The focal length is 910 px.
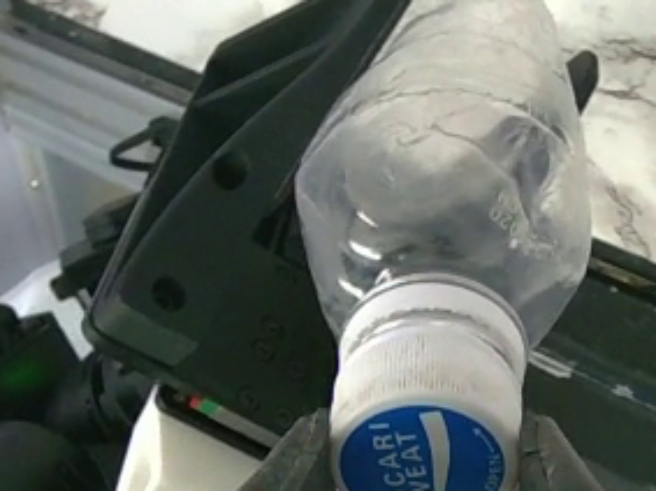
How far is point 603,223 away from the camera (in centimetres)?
44.1

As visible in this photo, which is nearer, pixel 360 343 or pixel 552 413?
pixel 360 343

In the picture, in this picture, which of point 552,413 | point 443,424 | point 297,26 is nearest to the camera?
point 443,424

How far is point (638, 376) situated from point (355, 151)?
0.346 m

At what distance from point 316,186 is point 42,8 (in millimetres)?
568

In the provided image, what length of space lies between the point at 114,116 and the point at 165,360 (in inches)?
20.28

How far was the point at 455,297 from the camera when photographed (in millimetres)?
146

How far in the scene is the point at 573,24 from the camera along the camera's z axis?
1.323 ft

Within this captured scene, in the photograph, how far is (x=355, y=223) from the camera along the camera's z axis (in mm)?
176

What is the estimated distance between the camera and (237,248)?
0.212 metres

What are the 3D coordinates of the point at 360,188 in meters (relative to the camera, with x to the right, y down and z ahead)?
(0.007, -0.010, 0.174)

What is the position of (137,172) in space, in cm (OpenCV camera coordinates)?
(-13.7, -5.2, 70.6)

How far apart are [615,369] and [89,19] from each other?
1.392ft

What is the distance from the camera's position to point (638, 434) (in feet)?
1.589

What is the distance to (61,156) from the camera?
2.542 ft

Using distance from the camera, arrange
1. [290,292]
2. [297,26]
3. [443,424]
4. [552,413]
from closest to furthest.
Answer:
1. [443,424]
2. [290,292]
3. [297,26]
4. [552,413]

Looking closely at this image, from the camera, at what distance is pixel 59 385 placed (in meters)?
0.324

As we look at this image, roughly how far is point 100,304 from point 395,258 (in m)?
0.071

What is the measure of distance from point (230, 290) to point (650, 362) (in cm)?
31.5

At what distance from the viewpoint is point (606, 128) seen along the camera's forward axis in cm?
41.6

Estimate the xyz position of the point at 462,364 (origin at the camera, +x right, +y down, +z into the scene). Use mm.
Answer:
(20, 18, 132)

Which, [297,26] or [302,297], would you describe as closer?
[302,297]
